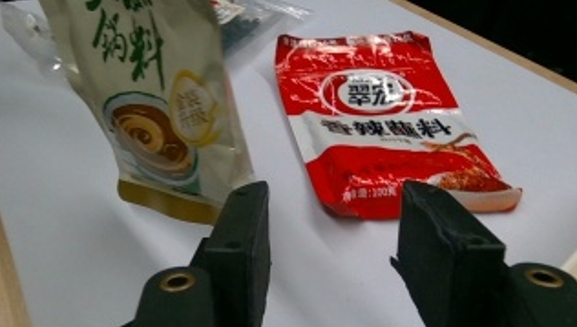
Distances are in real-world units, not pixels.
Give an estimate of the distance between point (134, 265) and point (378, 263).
0.14 meters.
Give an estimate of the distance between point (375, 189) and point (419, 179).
0.03 meters.
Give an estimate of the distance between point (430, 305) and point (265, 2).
0.48 meters.
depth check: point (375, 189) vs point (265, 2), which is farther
Point (265, 2).
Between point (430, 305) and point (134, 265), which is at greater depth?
Point (134, 265).
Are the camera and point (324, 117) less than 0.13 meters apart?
No.
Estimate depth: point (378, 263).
0.23 meters.
